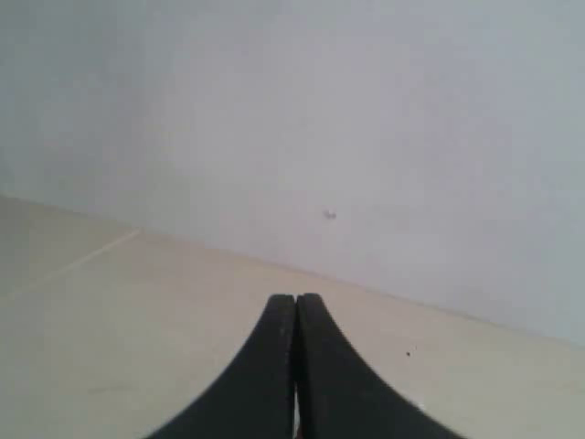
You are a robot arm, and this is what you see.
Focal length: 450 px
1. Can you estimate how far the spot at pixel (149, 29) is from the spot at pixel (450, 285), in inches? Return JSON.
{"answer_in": 24.5}
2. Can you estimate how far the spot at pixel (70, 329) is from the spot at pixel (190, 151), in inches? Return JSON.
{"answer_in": 13.7}
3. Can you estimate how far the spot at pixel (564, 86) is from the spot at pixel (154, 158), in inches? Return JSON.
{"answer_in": 26.7}
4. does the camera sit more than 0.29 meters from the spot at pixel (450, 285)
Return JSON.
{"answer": true}
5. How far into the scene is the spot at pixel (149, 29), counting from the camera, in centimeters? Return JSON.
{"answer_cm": 75.2}
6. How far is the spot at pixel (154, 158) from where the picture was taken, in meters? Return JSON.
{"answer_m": 0.873}
